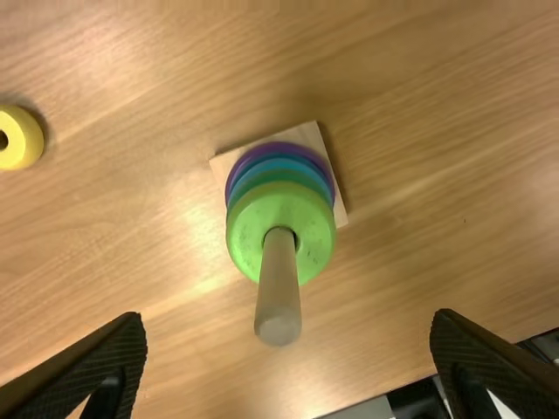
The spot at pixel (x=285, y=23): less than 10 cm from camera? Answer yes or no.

no

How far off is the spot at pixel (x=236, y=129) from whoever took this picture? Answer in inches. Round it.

Maybe 10 in.

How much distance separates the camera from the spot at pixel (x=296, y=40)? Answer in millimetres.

Maybe 245 mm.

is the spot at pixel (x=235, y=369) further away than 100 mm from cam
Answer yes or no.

yes

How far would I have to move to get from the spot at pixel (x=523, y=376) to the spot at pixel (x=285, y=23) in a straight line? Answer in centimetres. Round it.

It's about 25 cm.

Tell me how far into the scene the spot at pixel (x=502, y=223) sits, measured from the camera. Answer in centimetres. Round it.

29 cm or so.

